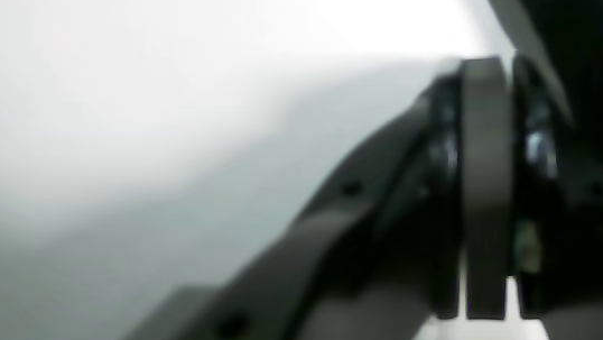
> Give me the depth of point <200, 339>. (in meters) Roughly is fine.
0.07m
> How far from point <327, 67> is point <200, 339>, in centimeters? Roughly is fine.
6cm
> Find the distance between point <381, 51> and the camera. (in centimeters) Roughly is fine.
11cm
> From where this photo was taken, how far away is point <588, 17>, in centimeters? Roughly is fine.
11cm
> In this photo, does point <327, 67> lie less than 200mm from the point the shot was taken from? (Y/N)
Y
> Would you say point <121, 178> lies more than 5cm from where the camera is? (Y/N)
Y
